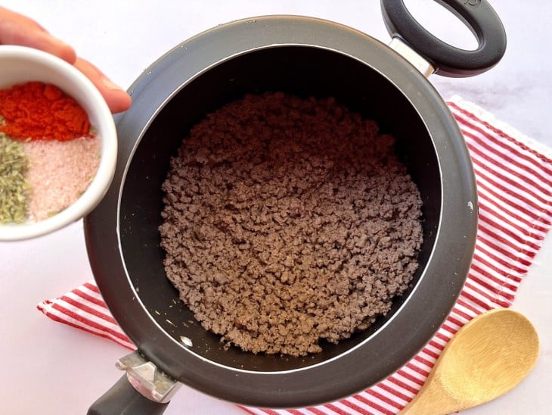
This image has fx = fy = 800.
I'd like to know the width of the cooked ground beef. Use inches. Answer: 6.6 inches
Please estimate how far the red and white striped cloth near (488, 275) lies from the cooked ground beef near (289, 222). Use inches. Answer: 5.9 inches
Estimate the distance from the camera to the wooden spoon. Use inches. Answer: 21.5 inches
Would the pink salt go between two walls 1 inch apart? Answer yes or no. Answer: no
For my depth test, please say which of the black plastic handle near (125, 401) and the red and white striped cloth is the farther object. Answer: the red and white striped cloth
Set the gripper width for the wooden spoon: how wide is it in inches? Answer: 2.0 inches
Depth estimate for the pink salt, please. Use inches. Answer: 15.8 inches
